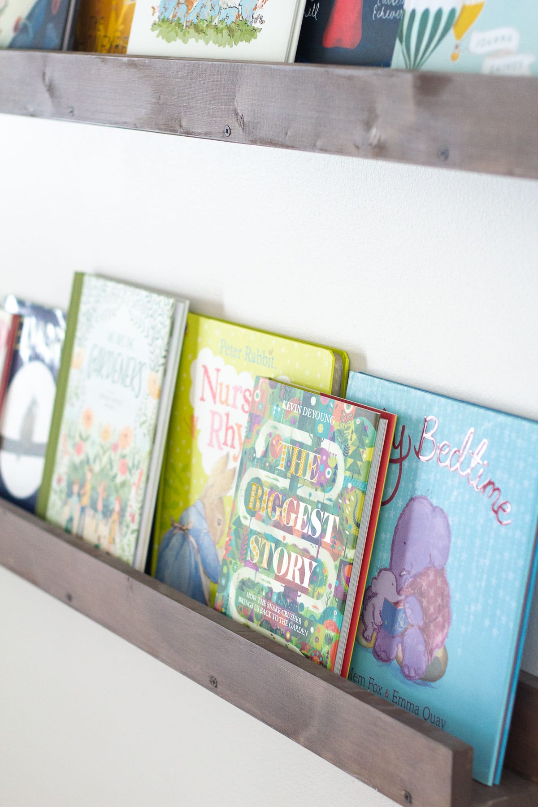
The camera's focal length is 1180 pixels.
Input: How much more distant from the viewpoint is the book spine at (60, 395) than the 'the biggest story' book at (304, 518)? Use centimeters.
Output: 22.7 cm
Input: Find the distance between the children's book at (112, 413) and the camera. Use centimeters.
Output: 113.6 cm
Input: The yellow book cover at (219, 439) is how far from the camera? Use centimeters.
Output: 107.0 cm
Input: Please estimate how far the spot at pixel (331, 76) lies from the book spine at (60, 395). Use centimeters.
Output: 49.4 cm
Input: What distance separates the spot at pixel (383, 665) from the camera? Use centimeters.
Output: 94.8 cm
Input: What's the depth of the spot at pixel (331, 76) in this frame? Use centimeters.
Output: 84.3 cm
